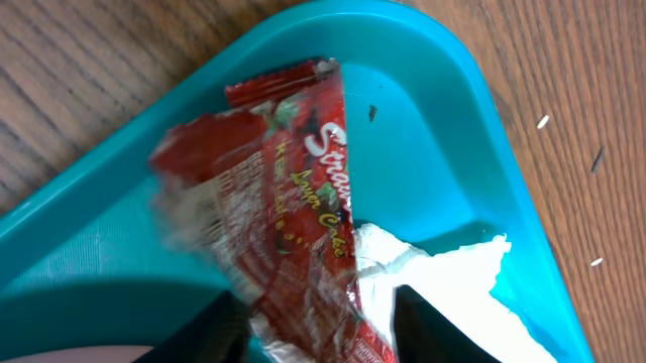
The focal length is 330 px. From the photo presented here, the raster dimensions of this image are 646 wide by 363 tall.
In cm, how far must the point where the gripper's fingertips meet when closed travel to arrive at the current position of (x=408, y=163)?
5.5

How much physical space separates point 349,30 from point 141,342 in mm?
120

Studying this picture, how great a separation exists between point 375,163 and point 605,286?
0.564ft

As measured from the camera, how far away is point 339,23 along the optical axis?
8.3 centimetres

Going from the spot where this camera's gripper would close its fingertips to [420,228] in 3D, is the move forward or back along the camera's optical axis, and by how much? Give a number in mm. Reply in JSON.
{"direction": "forward", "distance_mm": 34}

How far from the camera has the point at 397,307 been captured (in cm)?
9.1

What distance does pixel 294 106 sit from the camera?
0.252 ft

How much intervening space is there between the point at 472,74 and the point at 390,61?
0.082ft

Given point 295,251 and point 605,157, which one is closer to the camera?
point 295,251

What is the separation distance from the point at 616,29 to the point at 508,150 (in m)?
0.07

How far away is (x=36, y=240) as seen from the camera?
0.09 meters

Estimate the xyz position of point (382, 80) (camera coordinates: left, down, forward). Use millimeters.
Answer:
(-18, -32, 102)

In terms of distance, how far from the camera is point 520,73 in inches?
4.78

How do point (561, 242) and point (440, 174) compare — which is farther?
point (561, 242)

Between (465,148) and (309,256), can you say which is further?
(465,148)

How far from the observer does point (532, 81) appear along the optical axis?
0.408 ft

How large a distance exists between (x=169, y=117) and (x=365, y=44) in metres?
0.06

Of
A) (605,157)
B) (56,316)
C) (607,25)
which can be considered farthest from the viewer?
(605,157)

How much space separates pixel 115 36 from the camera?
84 millimetres

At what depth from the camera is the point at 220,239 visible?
0.07 m

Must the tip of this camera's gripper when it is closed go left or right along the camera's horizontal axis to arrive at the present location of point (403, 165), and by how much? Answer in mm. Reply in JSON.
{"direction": "right", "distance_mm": 29}

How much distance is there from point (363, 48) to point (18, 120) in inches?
3.66

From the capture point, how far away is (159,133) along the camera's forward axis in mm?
81

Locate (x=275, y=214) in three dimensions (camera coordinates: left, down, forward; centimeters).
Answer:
(1.2, 0.8, 8.0)

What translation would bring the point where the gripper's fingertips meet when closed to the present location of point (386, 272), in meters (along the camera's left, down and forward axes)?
(-0.023, -0.001, 0.024)

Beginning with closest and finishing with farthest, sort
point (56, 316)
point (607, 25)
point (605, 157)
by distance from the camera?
1. point (56, 316)
2. point (607, 25)
3. point (605, 157)

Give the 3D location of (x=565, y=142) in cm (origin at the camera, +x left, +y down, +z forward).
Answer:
(-10.4, -1.7, 14.0)
